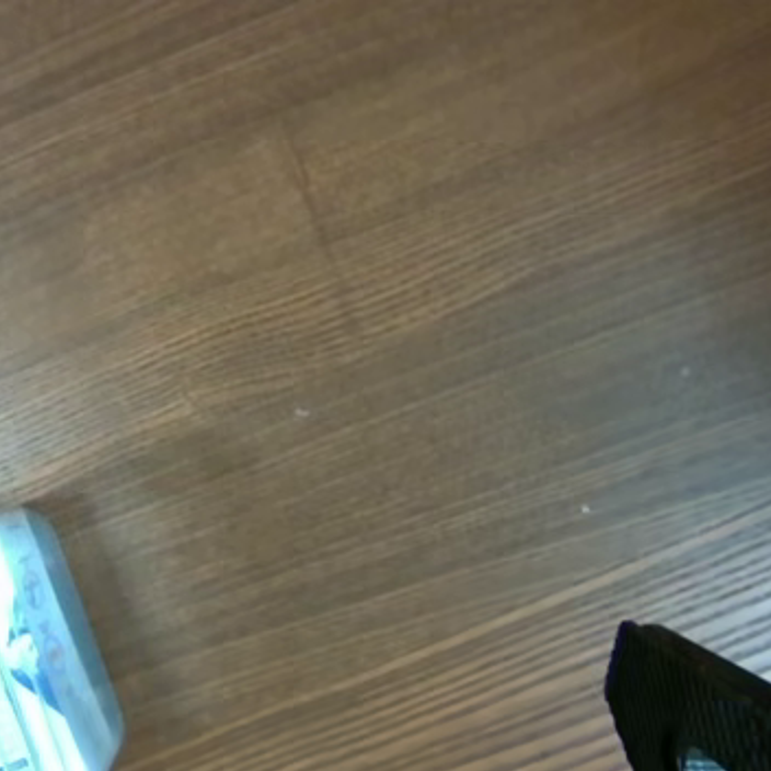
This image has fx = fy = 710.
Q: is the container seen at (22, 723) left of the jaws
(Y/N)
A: Y
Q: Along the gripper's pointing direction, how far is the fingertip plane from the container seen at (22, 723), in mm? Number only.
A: 107
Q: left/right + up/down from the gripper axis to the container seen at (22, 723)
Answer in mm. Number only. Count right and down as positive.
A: (-94, 140)
